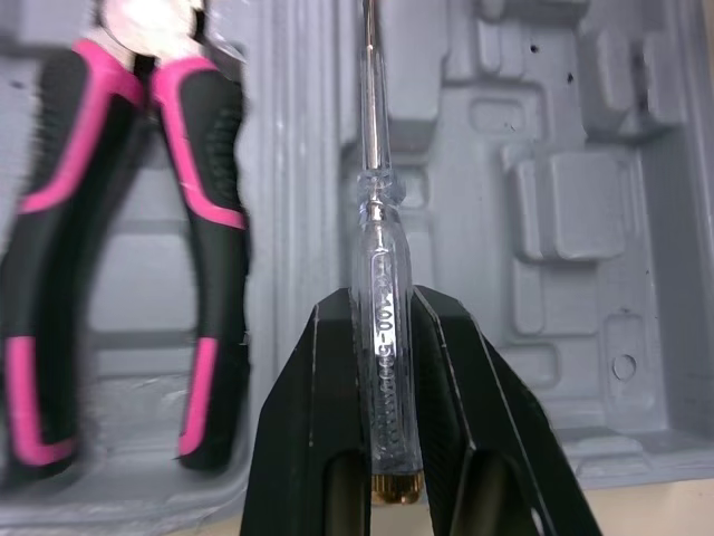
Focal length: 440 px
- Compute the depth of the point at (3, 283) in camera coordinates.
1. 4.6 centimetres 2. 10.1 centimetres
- 2
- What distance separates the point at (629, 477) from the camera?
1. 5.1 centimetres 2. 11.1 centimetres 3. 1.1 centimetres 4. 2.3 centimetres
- 2
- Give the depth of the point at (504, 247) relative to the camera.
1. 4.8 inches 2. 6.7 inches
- 1
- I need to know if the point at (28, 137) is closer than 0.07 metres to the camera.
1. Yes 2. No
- 2
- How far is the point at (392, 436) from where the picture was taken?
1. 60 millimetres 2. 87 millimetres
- 2
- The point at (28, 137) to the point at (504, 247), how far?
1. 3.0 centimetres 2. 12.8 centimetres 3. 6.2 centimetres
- 2
